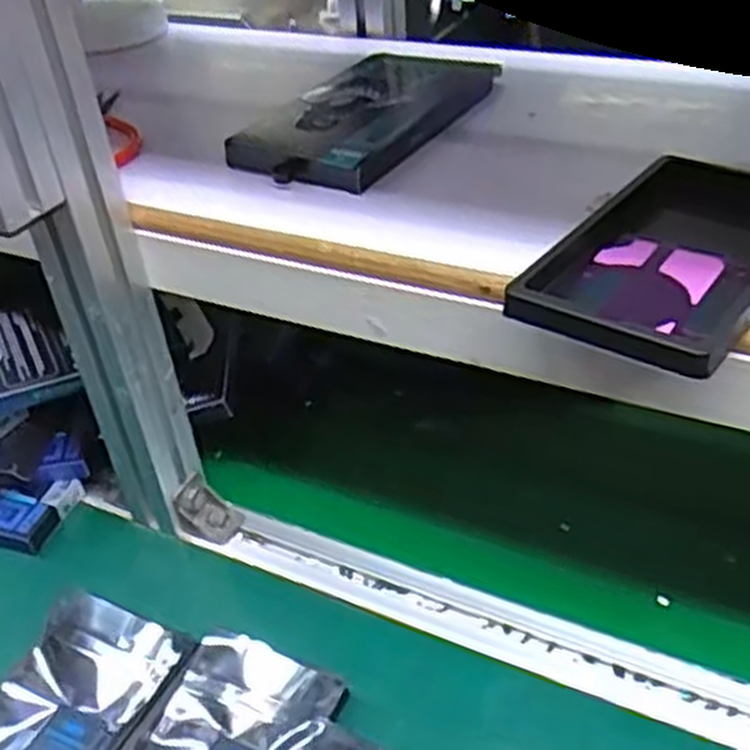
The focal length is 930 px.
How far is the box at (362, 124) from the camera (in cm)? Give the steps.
Endpoints: (227, 164), (499, 66)
Real size ~ 18.2 cm
Size in the image = sqrt((499 - 227)**2 + (164 - 66)**2) = 289 px
Distance = focal length * real size / size in the image = 930 * 18.2 / 289 = 58.6 cm
